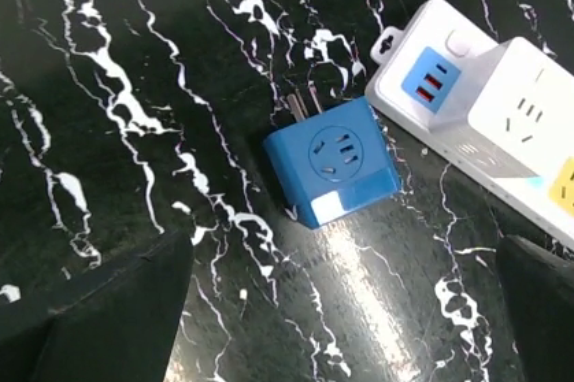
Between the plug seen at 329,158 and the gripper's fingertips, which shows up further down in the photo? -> In the photo, the gripper's fingertips appear further down.
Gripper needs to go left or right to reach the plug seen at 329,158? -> left
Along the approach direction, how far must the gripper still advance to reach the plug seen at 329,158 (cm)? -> Estimated 11.9 cm.
